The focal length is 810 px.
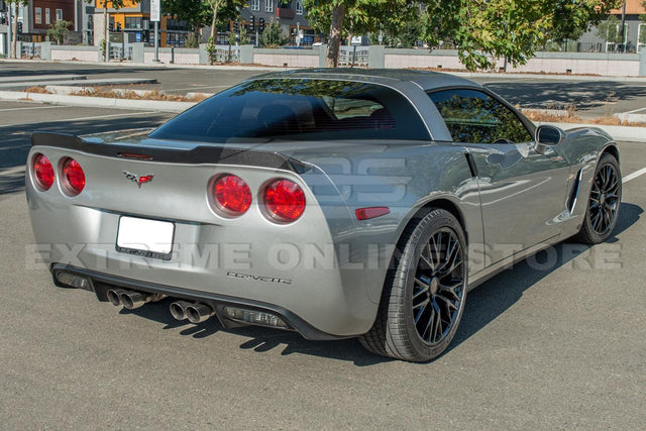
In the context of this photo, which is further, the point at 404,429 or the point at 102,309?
the point at 102,309

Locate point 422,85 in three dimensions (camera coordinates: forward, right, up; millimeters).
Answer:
(4648, 573, 750)

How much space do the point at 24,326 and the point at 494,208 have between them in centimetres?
272

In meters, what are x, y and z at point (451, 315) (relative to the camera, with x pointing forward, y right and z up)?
(4.20, 0.67, -0.52)

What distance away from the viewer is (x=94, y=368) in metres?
3.88

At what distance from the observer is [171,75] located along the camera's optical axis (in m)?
39.5

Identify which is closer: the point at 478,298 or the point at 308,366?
the point at 308,366

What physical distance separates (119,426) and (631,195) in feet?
23.8

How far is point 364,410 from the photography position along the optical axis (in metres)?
3.46

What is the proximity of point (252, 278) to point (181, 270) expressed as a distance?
0.35 metres

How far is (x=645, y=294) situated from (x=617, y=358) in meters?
1.35

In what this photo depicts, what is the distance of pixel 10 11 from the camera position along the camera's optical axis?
222 ft

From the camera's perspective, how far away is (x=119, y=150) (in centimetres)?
381

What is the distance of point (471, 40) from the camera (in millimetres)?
18578

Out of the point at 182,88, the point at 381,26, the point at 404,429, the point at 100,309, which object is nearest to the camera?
the point at 404,429

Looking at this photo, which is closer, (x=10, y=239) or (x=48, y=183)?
(x=48, y=183)

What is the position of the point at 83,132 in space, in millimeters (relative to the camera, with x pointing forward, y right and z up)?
(14195, -4216, 1456)

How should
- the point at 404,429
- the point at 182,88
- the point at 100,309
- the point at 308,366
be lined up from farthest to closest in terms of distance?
the point at 182,88
the point at 100,309
the point at 308,366
the point at 404,429

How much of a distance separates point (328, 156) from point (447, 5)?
15.8 metres

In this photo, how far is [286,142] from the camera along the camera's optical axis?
4027mm

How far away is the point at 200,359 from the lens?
4023 millimetres

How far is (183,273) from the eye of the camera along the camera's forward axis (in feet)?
11.8

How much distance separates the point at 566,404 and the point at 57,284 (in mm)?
2550
